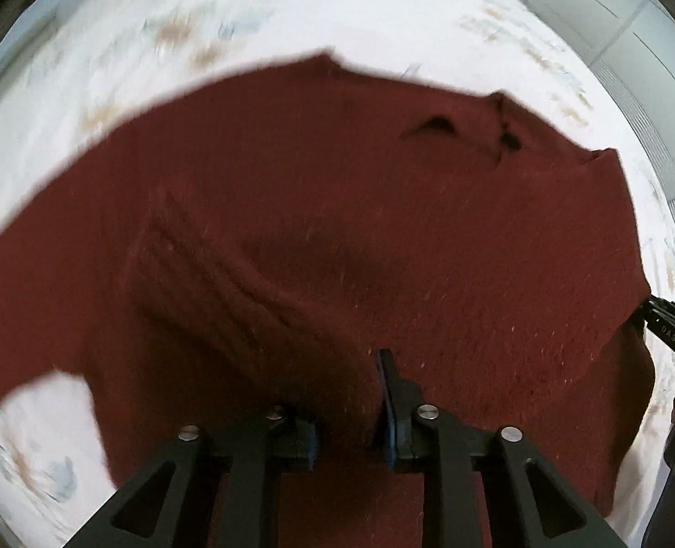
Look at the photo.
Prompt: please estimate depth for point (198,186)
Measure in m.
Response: 0.128 m

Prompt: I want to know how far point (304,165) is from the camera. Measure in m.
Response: 0.138 m

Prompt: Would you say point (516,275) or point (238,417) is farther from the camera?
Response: point (516,275)

